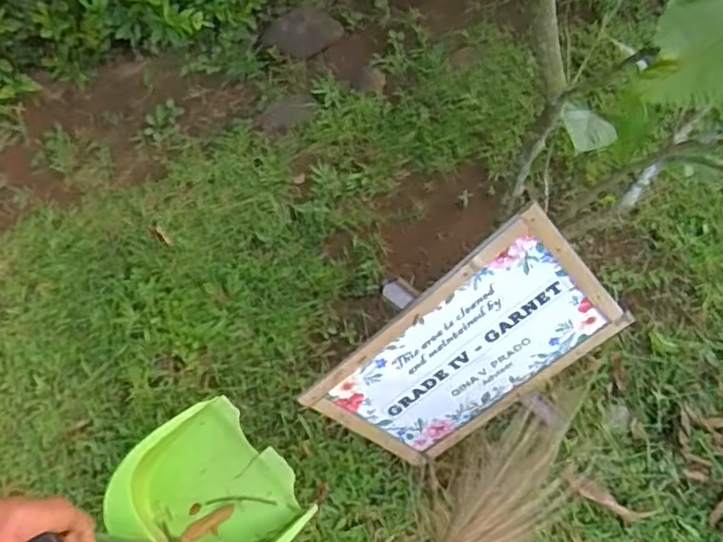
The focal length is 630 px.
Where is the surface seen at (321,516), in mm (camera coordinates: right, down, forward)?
(-74, 451, 1154)

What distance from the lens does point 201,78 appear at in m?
1.67

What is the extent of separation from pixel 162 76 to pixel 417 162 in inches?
28.61

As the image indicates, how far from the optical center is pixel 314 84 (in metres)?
1.65

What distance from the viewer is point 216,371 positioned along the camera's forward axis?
1.28 meters

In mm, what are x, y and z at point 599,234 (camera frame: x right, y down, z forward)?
(543, -83, 1438)

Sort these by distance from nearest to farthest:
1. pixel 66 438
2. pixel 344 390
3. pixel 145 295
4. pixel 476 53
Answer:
1. pixel 344 390
2. pixel 66 438
3. pixel 145 295
4. pixel 476 53

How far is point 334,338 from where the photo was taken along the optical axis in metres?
1.32

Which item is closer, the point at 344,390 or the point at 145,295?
the point at 344,390

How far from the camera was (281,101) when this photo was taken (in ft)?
5.27

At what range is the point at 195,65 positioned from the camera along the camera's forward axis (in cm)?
166.3

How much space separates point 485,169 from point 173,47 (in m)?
0.86

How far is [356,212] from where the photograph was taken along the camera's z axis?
1468 mm

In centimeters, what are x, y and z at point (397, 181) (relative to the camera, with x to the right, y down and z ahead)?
(8.6, -21.5, 151.1)

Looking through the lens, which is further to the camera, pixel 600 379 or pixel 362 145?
pixel 362 145

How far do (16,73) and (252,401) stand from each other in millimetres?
999

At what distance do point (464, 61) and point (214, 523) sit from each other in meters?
1.38

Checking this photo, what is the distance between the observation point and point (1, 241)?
143.9 cm

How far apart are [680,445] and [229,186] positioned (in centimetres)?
110.8

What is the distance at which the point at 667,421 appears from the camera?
3.941 feet

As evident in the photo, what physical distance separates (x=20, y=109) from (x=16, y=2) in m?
0.26

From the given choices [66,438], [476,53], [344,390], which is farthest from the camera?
[476,53]

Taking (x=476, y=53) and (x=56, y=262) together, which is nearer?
(x=56, y=262)
